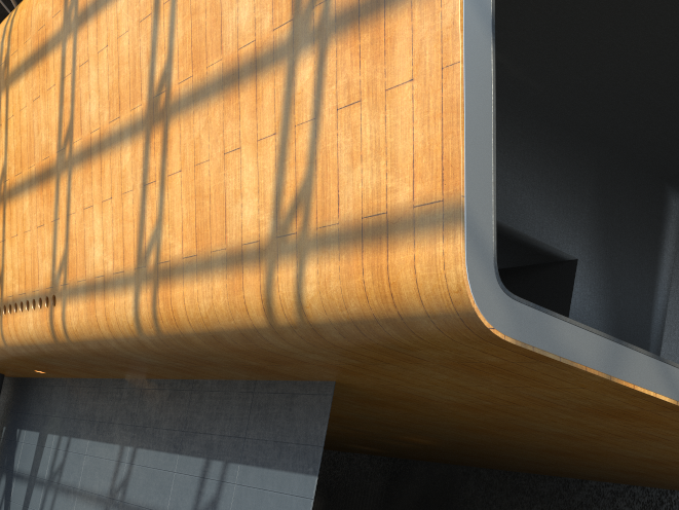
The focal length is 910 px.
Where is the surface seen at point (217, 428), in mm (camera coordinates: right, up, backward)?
(-1577, -2214, -11463)

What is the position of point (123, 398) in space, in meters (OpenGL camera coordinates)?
(-3.39, -2.23, -13.99)

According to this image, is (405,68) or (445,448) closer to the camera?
(405,68)

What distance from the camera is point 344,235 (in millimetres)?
7015

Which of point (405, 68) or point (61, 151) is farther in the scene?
point (61, 151)

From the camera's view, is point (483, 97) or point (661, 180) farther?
point (661, 180)

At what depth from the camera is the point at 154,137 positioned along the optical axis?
9714 mm

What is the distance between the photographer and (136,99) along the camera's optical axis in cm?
1011

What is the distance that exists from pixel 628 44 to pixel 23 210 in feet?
28.4

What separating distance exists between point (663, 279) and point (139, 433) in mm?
10245

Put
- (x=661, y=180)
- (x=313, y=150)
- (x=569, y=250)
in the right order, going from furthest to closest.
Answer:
(x=661, y=180) > (x=569, y=250) > (x=313, y=150)

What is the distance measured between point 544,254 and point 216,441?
7345mm

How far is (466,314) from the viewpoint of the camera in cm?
610

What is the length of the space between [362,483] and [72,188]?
1588cm

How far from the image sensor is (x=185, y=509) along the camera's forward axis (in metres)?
11.5

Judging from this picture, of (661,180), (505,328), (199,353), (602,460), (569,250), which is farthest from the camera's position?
(661,180)

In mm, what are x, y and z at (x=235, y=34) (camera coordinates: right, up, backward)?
(-928, 1926, -8453)

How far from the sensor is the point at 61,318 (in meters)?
11.8

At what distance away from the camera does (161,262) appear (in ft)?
31.1

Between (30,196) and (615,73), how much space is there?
854cm

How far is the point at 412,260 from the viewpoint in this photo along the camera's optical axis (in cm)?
638

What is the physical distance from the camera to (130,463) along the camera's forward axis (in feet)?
43.1

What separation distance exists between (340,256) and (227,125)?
214 cm
